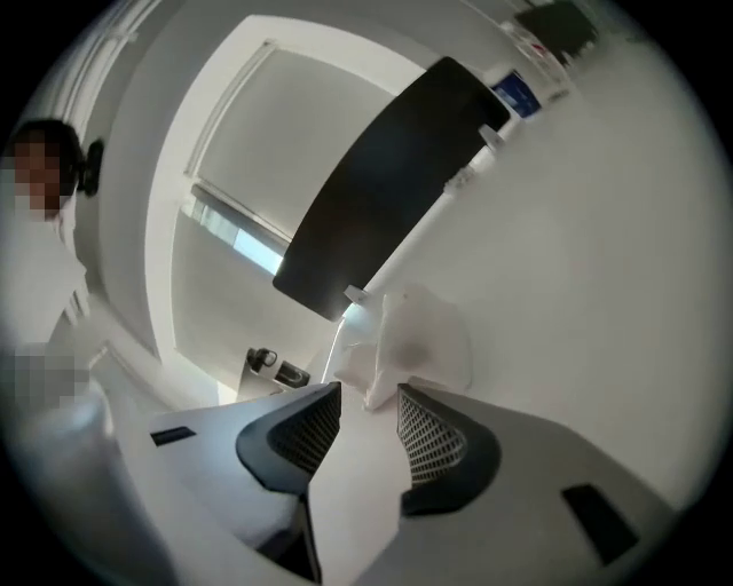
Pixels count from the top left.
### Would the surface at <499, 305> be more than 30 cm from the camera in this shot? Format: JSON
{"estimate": false}

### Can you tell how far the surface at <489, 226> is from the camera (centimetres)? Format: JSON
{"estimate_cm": 20.0}

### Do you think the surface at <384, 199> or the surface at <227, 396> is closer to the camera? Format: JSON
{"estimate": "surface at <384, 199>"}

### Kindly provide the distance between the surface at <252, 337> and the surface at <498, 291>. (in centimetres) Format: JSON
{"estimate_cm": 105.8}

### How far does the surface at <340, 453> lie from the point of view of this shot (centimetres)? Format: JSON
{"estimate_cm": 20.4}

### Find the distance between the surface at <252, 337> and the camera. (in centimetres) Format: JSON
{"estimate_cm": 83.7}

